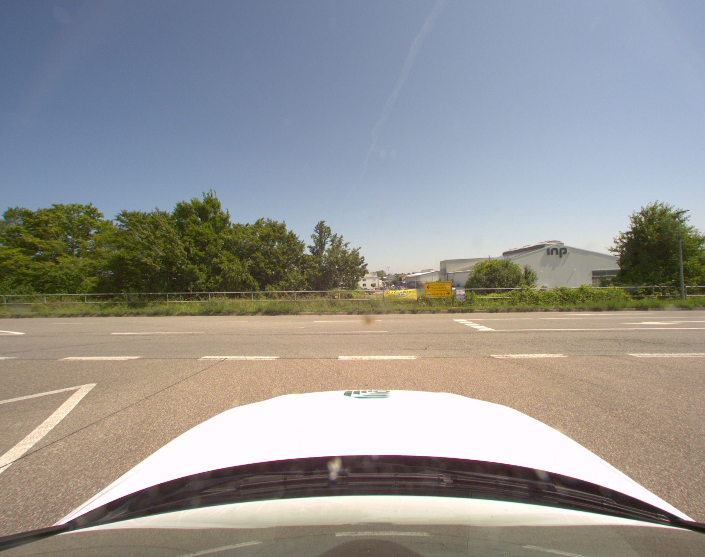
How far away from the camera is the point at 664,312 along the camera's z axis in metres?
13.5

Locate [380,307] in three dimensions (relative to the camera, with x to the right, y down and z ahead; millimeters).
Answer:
(1846, 1883, 18561)

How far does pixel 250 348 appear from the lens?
702 cm

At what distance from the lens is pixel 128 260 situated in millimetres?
21841

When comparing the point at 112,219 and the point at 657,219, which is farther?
the point at 112,219

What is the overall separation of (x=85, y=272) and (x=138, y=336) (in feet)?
65.2

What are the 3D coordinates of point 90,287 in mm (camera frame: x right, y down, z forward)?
(-19345, 654, 21830)

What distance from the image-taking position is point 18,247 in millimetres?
24296

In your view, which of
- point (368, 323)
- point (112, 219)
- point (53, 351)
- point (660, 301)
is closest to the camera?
point (53, 351)

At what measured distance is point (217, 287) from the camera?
2164cm

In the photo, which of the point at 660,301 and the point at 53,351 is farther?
the point at 660,301

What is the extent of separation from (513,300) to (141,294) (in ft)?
84.6

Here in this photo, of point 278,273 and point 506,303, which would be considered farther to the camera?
point 278,273

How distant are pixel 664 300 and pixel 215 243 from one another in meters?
32.1

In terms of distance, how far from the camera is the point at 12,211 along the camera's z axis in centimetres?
2587

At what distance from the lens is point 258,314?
16487mm

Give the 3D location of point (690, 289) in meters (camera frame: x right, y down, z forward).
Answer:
(23.10, 0.73, 18.60)

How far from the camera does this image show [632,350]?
5.90 m

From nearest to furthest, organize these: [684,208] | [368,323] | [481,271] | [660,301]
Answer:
[368,323]
[660,301]
[684,208]
[481,271]

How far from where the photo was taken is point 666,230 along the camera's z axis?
59.5ft

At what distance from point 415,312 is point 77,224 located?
28998mm

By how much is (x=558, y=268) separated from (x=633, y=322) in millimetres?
47643

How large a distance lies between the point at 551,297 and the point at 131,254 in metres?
30.0
